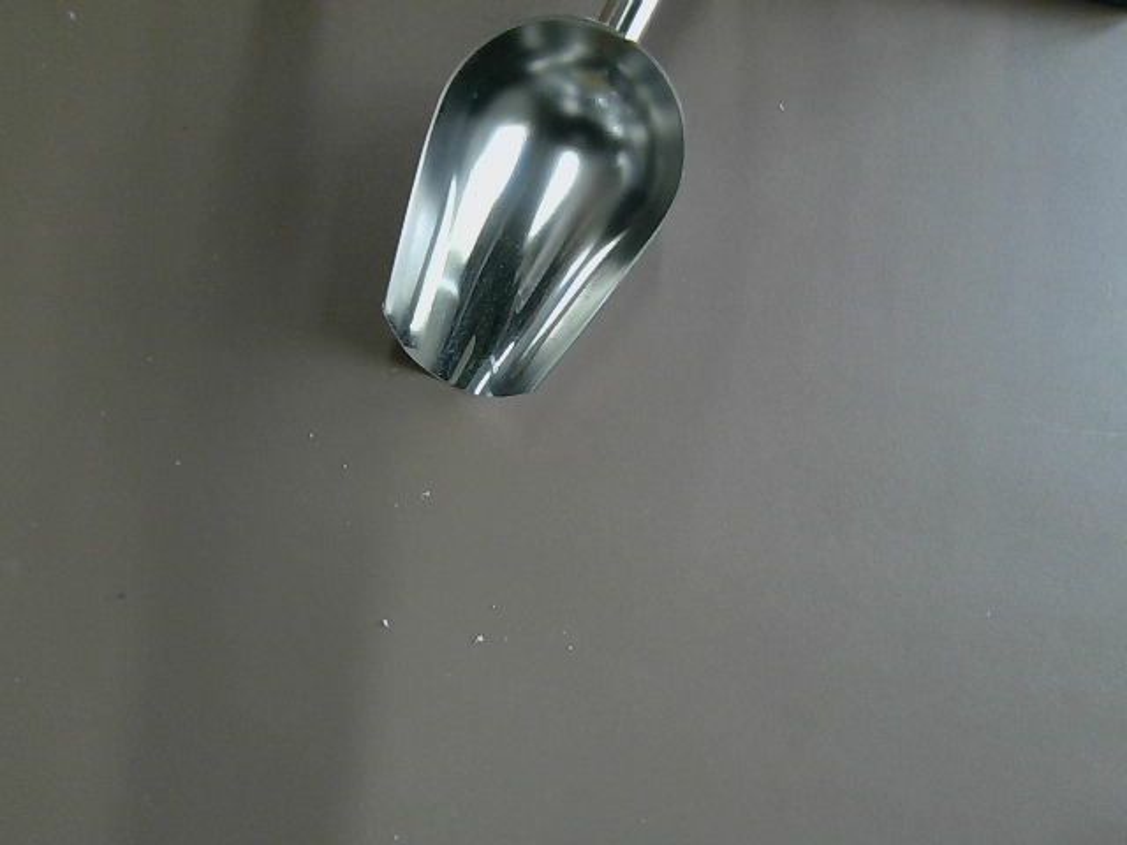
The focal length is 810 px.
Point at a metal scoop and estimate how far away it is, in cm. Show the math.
Position in the image: (553, 154)
Edge pixels: (423, 149), (655, 227)
Size in the image = √((655 - 423)² + (227 - 149)²) = 245 px
True size ≈ 9.7 cm
Depth = focal length × true size / size in the image = 810 × 9.7 / 245 = 32.1 cm
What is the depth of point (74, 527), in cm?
33.0
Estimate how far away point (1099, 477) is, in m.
0.370
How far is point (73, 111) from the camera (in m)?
0.335
